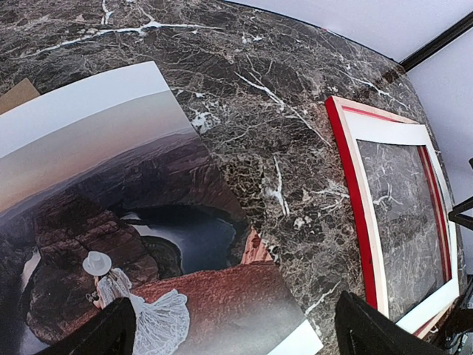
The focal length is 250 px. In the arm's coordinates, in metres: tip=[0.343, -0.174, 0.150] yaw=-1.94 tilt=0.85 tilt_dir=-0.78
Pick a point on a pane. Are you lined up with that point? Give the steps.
Pane: pixel (400, 188)
Where the gripper would land, going straight down: (173, 287)
Error right in the image ≈ 0.396 m
Error up in the image ≈ 0.131 m
Image right, in the arm's axes = (cos(yaw), sin(yaw)) = (cos(-1.94), sin(-1.94)) = (-0.361, -0.933)
Image up, in the arm's axes = (-sin(yaw), cos(yaw)) = (0.933, -0.361)
Move = error right × image right + error up × image up = 0.396 × (-0.361, -0.933) + 0.131 × (0.933, -0.361) = (-0.021, -0.417) m
Goal = tip + move = (0.343, -0.174) + (-0.021, -0.417) = (0.322, -0.591) m
Length of the move = √((-0.021)² + (-0.417)²) = 0.418 m
Lined up (within 0.02 m)? 0.418 ≥ 0.02, so no
